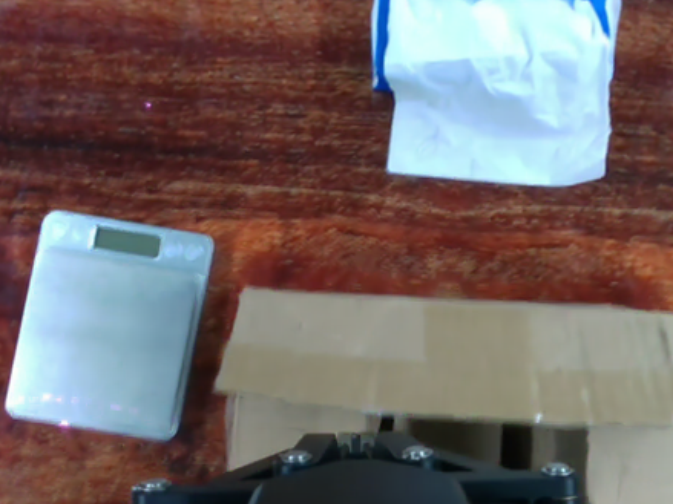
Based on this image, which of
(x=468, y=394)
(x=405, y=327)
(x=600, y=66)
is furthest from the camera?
(x=600, y=66)

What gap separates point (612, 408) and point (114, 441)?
308mm

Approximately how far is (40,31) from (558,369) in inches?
15.47

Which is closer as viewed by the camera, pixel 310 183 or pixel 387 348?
pixel 387 348

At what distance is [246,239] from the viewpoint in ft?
1.476

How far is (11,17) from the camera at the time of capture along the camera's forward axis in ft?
1.540

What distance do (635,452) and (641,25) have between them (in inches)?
11.56

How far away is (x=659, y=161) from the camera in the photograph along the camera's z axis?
44.4 centimetres

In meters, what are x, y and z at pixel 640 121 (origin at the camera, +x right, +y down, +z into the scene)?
(0.197, -0.085, 0.447)

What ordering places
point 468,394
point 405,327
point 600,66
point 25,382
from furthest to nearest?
point 25,382 → point 600,66 → point 405,327 → point 468,394

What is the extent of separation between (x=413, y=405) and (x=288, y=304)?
70mm

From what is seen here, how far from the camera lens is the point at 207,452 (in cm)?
43.6

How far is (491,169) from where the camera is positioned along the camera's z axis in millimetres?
447

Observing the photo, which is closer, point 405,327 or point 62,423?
point 405,327

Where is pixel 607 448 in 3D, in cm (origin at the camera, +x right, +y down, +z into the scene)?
(11.8, 8.5, 29.5)

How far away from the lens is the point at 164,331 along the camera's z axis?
431mm

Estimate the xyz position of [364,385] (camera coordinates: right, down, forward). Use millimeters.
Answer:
(11, 53, 273)

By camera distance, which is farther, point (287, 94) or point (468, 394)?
point (287, 94)

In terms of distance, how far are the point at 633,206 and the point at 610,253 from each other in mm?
34

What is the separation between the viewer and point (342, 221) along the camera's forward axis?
17.68 inches

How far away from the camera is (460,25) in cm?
40.7

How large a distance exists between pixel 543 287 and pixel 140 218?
264 millimetres

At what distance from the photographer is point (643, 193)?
1.453 ft
